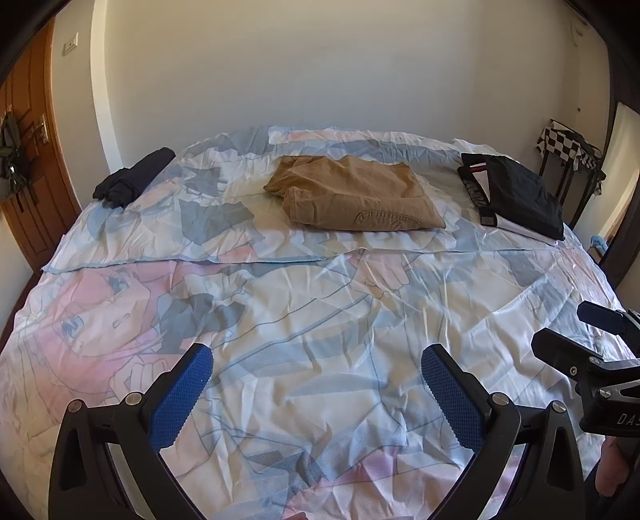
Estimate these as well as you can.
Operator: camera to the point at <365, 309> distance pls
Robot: Around 31.9 cm.
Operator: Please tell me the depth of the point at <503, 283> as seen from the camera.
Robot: Around 35.4 cm.
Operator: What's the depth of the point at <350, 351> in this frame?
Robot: Around 27.0 cm.
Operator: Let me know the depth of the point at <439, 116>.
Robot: Around 95.1 cm.
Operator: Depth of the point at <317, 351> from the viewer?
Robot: Around 26.9 cm.
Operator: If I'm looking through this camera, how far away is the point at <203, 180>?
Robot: Around 53.7 cm.
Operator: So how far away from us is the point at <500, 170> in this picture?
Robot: Around 49.4 cm.
